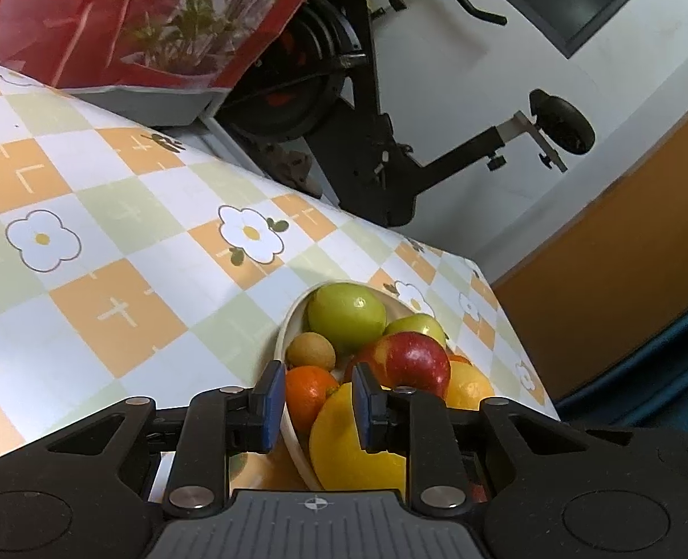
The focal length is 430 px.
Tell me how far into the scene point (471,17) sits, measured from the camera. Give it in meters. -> About 1.162 meters from the camera.
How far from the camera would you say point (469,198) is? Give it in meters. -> Depth: 1.381 meters.
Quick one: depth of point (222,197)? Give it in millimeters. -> About 313 millimeters.
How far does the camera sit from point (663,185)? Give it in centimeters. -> That's 65.3 centimeters.
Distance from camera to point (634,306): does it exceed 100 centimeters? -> No.
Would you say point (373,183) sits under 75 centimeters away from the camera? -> No.
